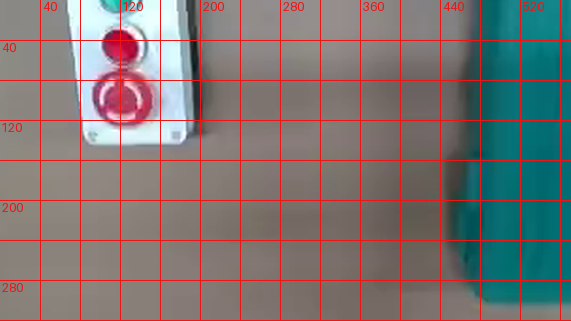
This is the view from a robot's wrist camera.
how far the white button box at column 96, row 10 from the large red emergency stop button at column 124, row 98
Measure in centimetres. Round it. 6 centimeters
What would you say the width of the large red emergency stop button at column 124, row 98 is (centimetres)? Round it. 4 centimeters
